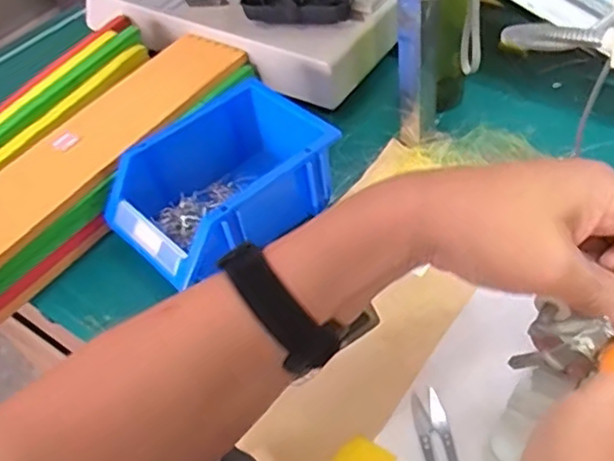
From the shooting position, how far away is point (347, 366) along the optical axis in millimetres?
472

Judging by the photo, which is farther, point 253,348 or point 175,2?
point 175,2

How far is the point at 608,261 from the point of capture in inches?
12.41

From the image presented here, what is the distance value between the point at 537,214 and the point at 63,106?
53.6cm

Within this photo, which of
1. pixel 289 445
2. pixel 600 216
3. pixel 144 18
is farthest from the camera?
pixel 144 18

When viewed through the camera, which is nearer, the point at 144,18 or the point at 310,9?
the point at 310,9

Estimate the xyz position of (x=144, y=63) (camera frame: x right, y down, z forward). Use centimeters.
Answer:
(-17.1, -17.7, 69.9)

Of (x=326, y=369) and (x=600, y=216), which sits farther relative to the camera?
(x=326, y=369)

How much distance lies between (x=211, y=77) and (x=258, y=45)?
6.1 cm

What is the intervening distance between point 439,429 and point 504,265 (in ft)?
0.60

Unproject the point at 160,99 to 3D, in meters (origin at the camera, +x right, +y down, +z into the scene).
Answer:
(-0.144, -0.129, 0.647)

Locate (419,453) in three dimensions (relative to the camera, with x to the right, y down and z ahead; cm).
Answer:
(7.8, 15.4, 41.5)

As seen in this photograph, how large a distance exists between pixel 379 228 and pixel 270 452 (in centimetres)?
21.3

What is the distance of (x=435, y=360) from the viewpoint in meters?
0.46

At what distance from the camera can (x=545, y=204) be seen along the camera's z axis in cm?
27.9

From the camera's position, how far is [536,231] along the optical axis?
0.919ft

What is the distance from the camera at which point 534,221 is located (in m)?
0.28

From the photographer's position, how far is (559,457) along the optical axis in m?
0.26

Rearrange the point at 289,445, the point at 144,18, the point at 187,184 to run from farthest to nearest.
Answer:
the point at 144,18 → the point at 187,184 → the point at 289,445

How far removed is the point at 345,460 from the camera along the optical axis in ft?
1.37

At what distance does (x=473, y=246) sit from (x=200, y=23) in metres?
0.57

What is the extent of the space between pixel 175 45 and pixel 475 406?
1.694ft

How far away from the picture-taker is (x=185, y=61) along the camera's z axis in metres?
0.70
